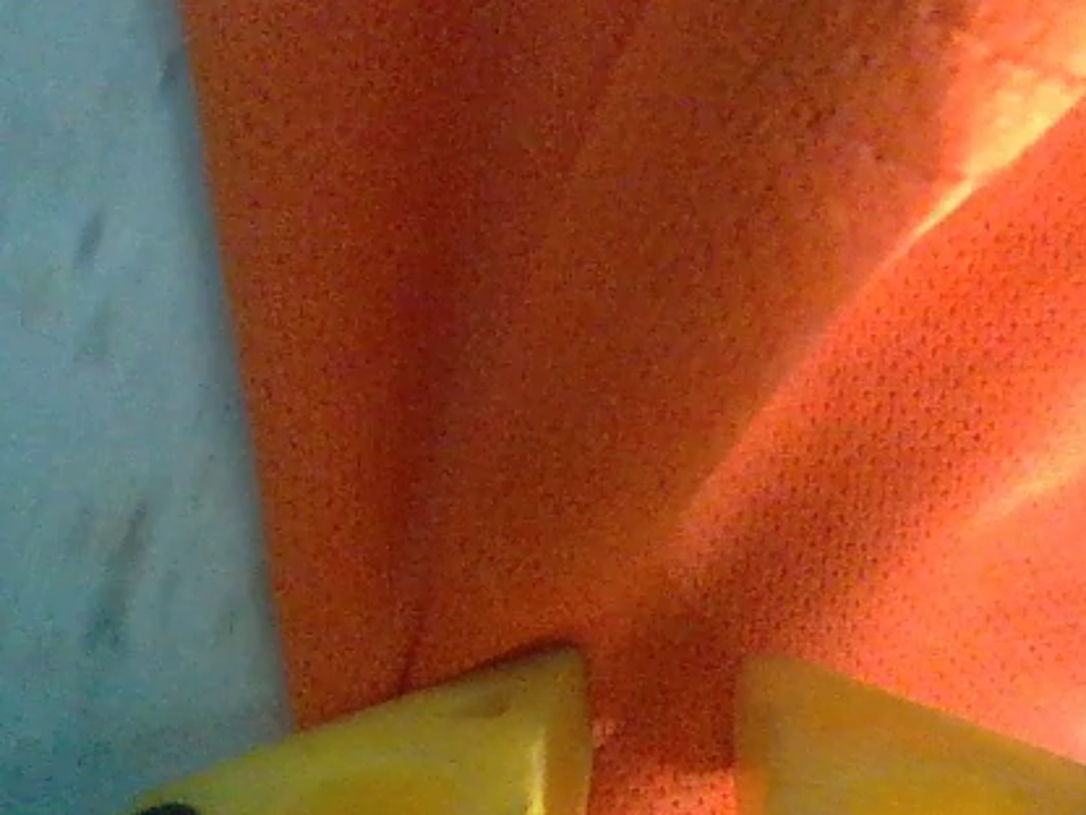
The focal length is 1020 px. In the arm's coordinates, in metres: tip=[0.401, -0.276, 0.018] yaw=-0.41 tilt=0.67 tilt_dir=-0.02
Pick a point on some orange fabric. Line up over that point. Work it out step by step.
Orange fabric: pixel (841, 181)
Spot straight below the gripper: (650, 709)
Gap right in the picture ≈ 0.013 m
Gap up in the picture ≈ 0.048 m
Picture right, in the arm's axes = (cos(yaw), sin(yaw)) = (cos(-0.41), sin(-0.41)) = (0.917, -0.399)
Picture up, in the arm's axes = (-sin(yaw), cos(yaw)) = (0.399, 0.917)
Move = gap right × picture right + gap up × picture up = 0.013 × (0.917, -0.399) + 0.048 × (0.399, 0.917) = (0.031, 0.039) m
Goal = tip + move = (0.401, -0.276) + (0.031, 0.039) = (0.432, -0.237) m
Length of the move = √(0.031² + 0.039²) = 0.050 m
Lined up before moving (within 0.02 m)? 0.050 ≥ 0.02, so no
